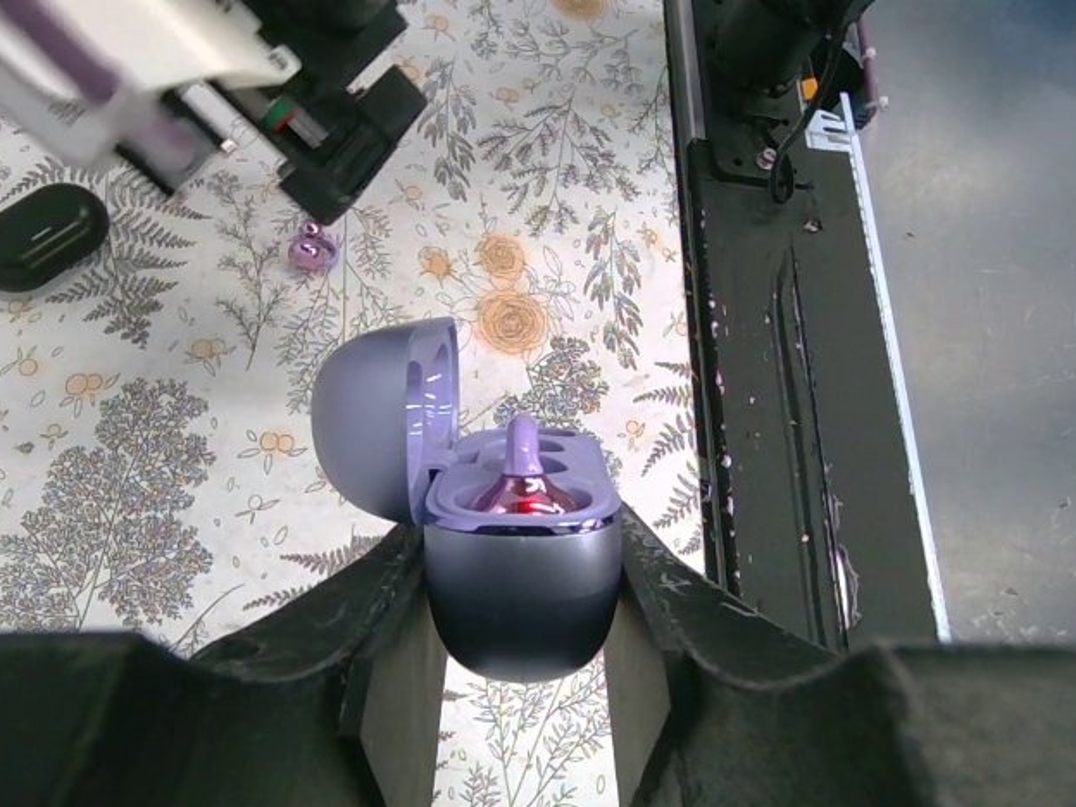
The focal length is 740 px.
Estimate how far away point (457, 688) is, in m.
0.354
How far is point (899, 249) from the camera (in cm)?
50.1
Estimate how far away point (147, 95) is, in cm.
17.2
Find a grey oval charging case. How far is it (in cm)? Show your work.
Pixel: (525, 569)
Opposite edges: (373, 332), (596, 651)
Size in the image = √((596 − 373)² + (651 − 332)²) = 389 px
True size ≈ 5.3 cm
Depth = focal length × true size ÷ size in the image = 740 × 5.3 ÷ 389 = 10.1 cm
